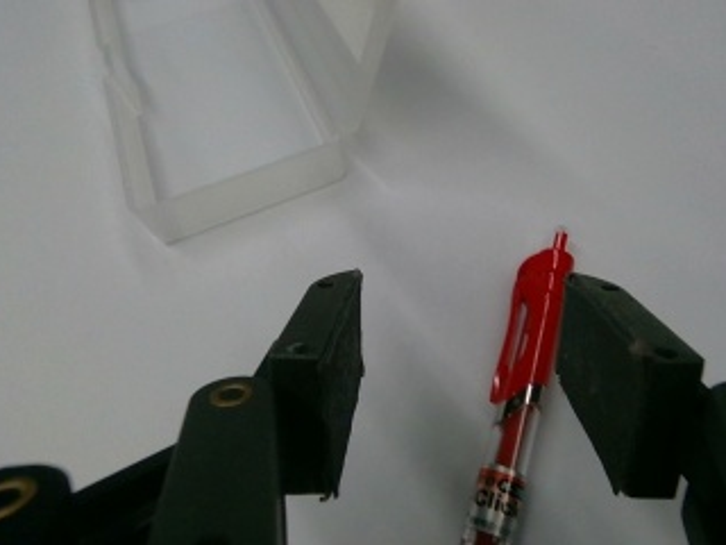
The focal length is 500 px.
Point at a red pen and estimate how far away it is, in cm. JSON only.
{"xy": [527, 355], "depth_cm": 13.4}
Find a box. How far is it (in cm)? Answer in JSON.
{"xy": [241, 76], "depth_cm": 21.5}
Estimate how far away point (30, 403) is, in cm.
14.6
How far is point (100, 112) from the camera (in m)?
0.209
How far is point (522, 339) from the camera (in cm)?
14.0
